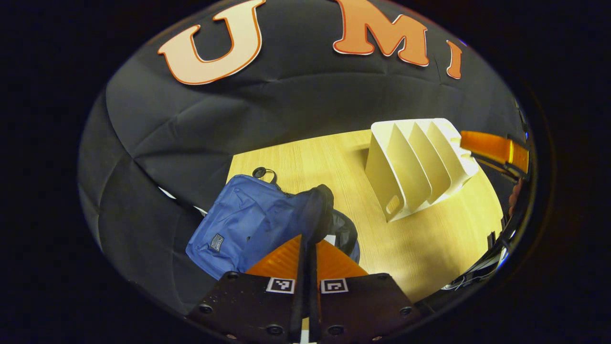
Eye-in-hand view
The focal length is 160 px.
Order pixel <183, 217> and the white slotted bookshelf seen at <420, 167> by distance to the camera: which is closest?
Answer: The white slotted bookshelf seen at <420, 167>.
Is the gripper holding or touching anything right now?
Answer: The gripper doesn't appear to be holding anything, though its fingers are close to the bag.
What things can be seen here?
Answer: Blue bag, slotted rack, wooden table, orange letters, dark cloth, gripper fingers
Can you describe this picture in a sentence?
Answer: A fisheye view over a gripper shows a blue bag and a cream slotted rack on a light wooden table, with large orange letters on a dark cloth behind.
